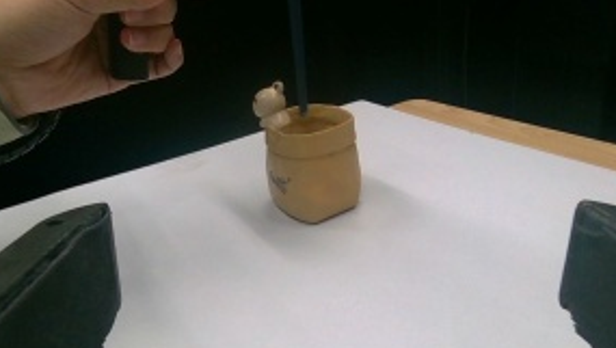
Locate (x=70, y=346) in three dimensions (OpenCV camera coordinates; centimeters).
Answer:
(-3.7, 2.7, 7.1)

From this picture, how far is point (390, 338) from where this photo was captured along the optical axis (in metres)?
0.258

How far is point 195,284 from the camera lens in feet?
1.060

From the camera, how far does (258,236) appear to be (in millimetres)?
372

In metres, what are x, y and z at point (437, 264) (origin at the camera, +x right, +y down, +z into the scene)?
(0.086, 0.061, 0.314)

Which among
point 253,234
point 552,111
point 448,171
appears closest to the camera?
point 253,234

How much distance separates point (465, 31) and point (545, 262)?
1.337 metres

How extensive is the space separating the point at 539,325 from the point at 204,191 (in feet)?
1.025

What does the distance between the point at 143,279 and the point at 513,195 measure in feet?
0.973

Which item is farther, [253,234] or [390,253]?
[253,234]

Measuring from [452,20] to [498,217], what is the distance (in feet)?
4.096

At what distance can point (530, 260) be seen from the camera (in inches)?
12.08

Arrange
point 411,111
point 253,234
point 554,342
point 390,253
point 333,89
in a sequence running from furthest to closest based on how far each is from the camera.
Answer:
1. point 333,89
2. point 411,111
3. point 253,234
4. point 390,253
5. point 554,342

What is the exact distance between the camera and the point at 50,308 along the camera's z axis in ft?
0.217

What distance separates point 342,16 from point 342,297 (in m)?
1.034

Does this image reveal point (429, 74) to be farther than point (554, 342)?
Yes

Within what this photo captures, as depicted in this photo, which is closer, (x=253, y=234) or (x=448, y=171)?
(x=253, y=234)

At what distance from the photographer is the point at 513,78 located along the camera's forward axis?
4.800ft

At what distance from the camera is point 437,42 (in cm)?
145.9

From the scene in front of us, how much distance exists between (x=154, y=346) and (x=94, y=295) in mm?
214

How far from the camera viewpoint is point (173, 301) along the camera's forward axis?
1.008ft

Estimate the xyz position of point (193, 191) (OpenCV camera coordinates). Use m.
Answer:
(-0.113, 0.017, 0.461)

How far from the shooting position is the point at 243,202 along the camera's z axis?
43.0cm
